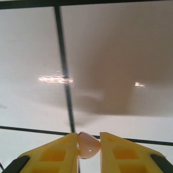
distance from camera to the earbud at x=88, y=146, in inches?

3.5 in

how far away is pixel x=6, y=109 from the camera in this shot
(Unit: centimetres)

12.2 cm

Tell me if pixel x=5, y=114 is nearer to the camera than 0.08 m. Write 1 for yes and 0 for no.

0

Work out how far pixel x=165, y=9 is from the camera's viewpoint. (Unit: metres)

0.069 m

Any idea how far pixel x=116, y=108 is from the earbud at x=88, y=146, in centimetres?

3.3 cm

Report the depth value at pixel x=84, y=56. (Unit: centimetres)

8.7 cm

